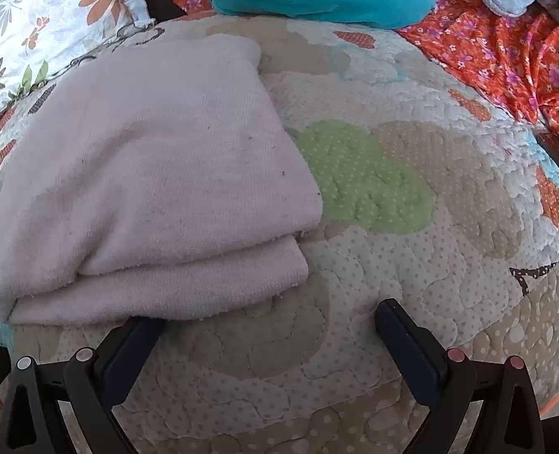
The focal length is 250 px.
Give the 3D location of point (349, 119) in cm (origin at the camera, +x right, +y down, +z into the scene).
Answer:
(5.1, -7.8, 16.9)

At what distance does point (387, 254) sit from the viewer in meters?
0.114

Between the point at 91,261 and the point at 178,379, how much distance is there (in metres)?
0.063

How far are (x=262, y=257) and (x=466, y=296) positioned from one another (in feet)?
0.347

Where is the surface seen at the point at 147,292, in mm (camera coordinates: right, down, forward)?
(-53, 26, 89)

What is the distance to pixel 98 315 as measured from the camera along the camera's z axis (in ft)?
0.285

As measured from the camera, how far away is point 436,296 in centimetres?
10.3

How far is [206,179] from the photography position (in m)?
0.099

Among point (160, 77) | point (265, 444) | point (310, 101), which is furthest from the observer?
point (310, 101)

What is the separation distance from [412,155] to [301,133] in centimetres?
7.7

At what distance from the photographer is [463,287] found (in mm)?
104

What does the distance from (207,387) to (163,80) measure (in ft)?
0.543

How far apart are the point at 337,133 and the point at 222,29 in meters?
0.259

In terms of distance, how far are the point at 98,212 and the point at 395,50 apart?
0.356 m

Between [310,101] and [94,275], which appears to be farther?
[310,101]

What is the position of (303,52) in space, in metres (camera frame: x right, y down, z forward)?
(0.027, -0.190, 0.229)

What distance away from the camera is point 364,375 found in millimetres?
89

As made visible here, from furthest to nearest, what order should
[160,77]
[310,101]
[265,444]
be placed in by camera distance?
1. [310,101]
2. [160,77]
3. [265,444]

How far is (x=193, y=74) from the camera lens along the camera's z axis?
5.09 inches

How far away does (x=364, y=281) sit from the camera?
0.108 metres

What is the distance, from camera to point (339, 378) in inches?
3.53

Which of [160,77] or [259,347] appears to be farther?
[160,77]

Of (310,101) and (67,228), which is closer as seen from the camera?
(67,228)
